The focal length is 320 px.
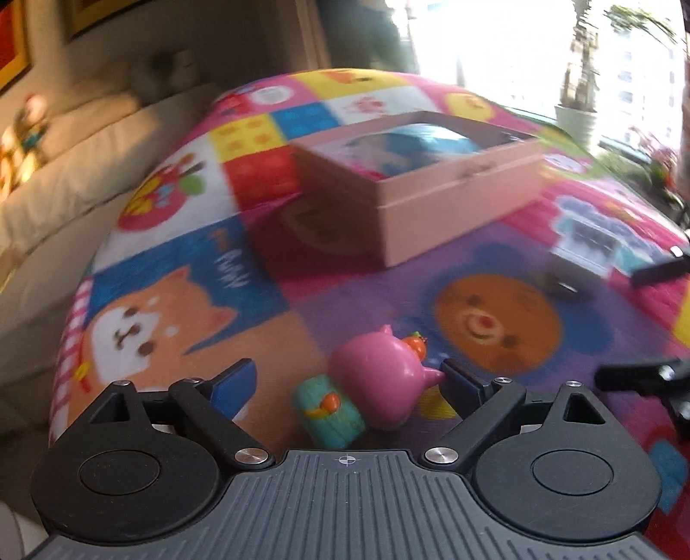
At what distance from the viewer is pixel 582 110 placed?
1.188 metres

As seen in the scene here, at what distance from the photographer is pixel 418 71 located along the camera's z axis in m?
2.702

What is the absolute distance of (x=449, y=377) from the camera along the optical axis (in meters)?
0.125

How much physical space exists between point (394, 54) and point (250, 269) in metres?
1.523

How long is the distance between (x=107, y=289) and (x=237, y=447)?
0.326 m

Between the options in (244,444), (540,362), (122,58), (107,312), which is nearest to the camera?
(244,444)

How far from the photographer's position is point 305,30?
70.2 cm

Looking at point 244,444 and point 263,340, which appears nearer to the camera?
point 244,444

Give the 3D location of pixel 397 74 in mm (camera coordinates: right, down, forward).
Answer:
(112, -451, 579)

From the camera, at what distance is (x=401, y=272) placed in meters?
0.236

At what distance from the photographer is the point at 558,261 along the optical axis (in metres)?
0.195

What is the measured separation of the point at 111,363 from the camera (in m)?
0.197

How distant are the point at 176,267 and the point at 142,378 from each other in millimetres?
145

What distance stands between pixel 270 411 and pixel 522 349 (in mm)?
147

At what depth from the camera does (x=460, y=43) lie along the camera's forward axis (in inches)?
82.31

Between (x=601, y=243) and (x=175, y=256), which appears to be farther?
(x=175, y=256)

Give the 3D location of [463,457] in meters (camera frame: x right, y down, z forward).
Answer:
(0.026, 0.038, 0.060)

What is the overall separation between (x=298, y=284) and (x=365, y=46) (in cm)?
119.6

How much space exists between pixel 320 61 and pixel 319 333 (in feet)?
2.954

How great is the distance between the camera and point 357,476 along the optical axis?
56mm

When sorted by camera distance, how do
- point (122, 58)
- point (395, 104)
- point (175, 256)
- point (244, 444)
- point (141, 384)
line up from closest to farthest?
point (244, 444)
point (141, 384)
point (175, 256)
point (395, 104)
point (122, 58)

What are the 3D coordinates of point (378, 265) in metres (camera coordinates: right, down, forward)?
(0.026, -0.015, 0.247)

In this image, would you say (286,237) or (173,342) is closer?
(173,342)
